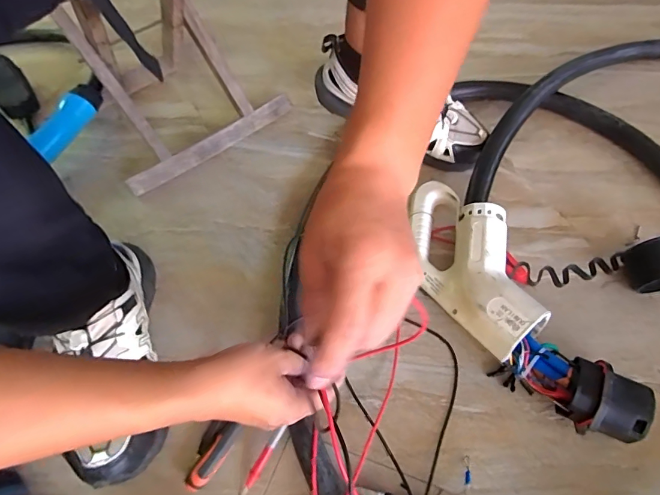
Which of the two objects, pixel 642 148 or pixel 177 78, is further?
pixel 177 78

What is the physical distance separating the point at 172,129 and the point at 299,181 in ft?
0.767

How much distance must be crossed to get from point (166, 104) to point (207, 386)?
0.579m

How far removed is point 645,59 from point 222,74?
2.407ft

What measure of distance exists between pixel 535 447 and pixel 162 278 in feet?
1.634

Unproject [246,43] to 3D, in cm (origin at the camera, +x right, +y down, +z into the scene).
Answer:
(-14.7, -37.6, 83.0)

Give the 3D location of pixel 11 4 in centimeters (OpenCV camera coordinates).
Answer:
(-21.3, -16.5, 33.0)

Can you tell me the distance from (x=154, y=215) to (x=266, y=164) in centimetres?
17.5

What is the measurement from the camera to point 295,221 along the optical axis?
2.042 ft

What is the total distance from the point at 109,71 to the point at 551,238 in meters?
0.637

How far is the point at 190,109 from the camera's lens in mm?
767

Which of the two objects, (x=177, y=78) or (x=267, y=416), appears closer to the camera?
(x=267, y=416)

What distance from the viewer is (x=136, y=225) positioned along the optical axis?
2.106 feet

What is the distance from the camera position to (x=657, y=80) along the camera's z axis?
2.262 ft

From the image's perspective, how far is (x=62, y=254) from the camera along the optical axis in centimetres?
37.6

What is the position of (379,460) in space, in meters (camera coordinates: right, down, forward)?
(0.054, 0.228, 0.450)

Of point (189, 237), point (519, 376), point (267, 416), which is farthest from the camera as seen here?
point (189, 237)

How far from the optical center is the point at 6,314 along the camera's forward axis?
347 mm

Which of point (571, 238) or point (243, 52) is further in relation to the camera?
point (243, 52)

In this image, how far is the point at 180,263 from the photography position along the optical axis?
607mm

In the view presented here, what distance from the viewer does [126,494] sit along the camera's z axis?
0.480 m

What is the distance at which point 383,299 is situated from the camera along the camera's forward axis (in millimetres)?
233

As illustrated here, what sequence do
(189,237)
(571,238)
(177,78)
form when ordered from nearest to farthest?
(571,238), (189,237), (177,78)
